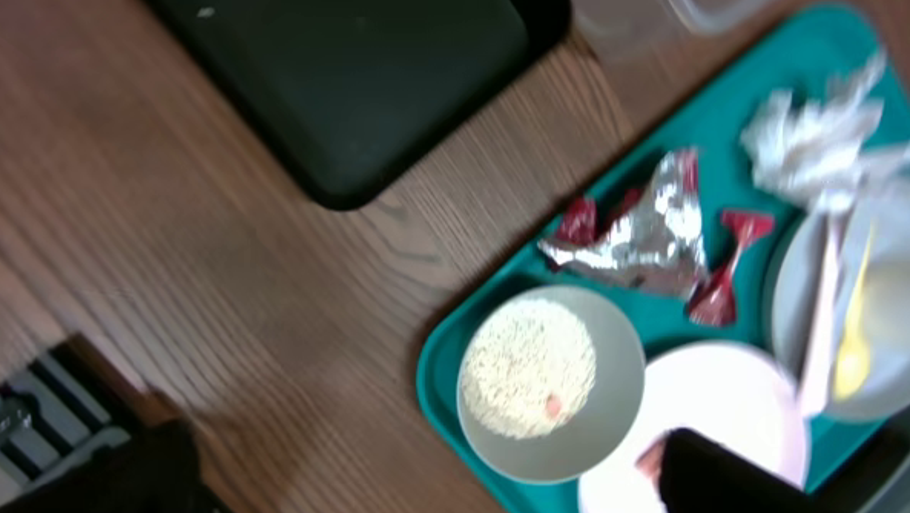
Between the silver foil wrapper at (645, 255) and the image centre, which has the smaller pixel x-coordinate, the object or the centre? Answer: the centre
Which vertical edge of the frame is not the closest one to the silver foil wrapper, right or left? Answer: left
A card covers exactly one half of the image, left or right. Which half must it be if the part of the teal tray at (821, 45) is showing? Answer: left
